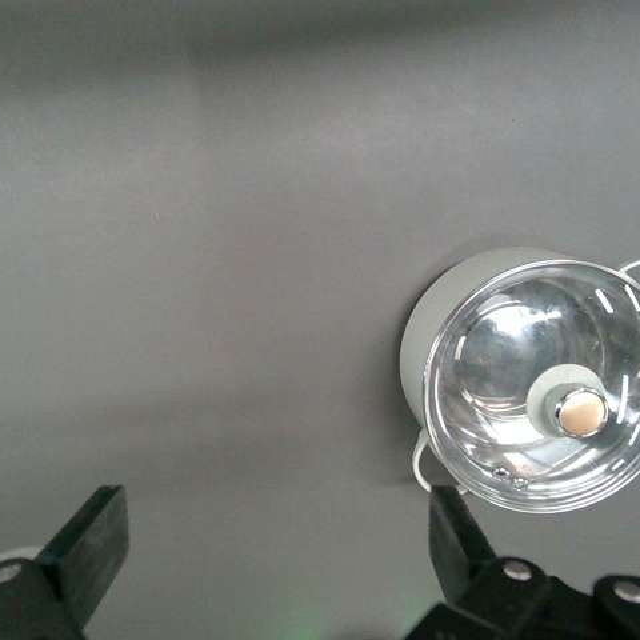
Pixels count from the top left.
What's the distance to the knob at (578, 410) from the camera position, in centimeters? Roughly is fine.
42 centimeters from the camera.
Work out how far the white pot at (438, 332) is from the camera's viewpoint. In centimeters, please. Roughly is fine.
Roughly 47 centimeters.
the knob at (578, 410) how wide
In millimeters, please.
I'd estimate 38 millimeters.
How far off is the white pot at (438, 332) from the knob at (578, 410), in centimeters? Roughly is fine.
Approximately 13 centimeters.
